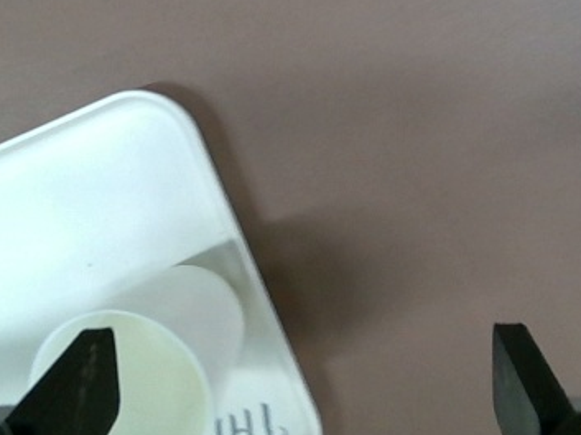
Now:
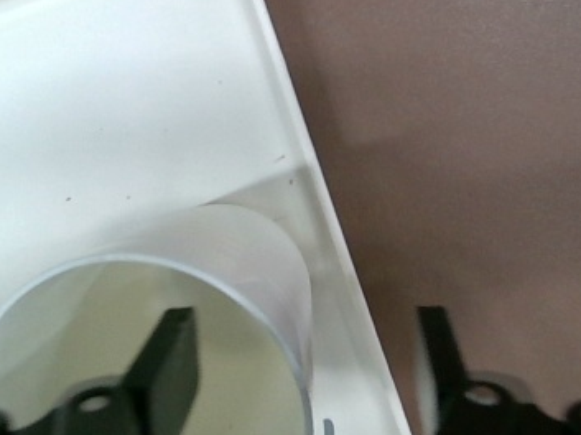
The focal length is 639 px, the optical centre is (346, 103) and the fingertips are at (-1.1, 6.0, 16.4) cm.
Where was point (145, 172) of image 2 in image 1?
[136, 246]
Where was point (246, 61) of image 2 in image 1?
[193, 174]
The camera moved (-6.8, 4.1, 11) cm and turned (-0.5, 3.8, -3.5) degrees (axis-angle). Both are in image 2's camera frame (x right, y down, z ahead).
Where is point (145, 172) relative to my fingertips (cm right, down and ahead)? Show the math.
Same point in image 1: (136, 246)
Lens distortion: small
Without the rotation = (136, 246) rotated by (0.5, -3.8, 3.5) degrees = (80, 229)
Disparity in x = 80 − 145 = -65 px
Pixels from centre = 80 − 346 = -266 px
Depth = (focal length × move right − pixels from centre × move ahead) / disparity = (639 × (-6.8) − (-266) × 11) / (-65) = (-4345.2 − (-2926)) / (-65) = -1419.2 / (-65) = 21.8 cm
Right of the camera = (x − centre x) × depth / focal length = (145 − 346) × 21.8 / 639 = -6.9 cm
Down from the camera = (y − centre y) × depth / focal length = (172 − 103) × 21.8 / 639 = 2.4 cm
Offset = (right, down, depth) − fingertips = (-6.9, 2.4, 21.8) − (-1.1, 6.0, 16.4) = (-5.8, -3.6, 5.4) cm
If I closed now, would that point be between the fingertips? no
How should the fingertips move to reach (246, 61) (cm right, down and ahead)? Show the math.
Same point in image 1: (193, 174)
Lens distortion: small
Without the rotation = (193, 174) rotated by (0.5, -3.8, 3.5) degrees = (144, 159)
Disparity in x = 144 − 246 = -102 px
Pixels from centre = 144 − 346 = -202 px
Depth = (focal length × move right − pixels from centre × move ahead) / disparity = (639 × (-6.8) − (-202) × 11) / (-102) = (-4345.2 − (-2222)) / (-102) = -2123.2 / (-102) = 20.8 cm
Right of the camera = (x − centre x) × depth / focal length = (246 − 346) × 20.8 / 639 = -3.3 cm
Down from the camera = (y − centre y) × depth / focal length = (61 − 103) × 20.8 / 639 = -1.4 cm
Offset = (right, down, depth) − fingertips = (-3.3, -1.4, 20.8) − (-1.1, 6.0, 16.4) = (-2.2, -7.4, 4.4) cm
If I closed now, would that point be between the fingertips? no
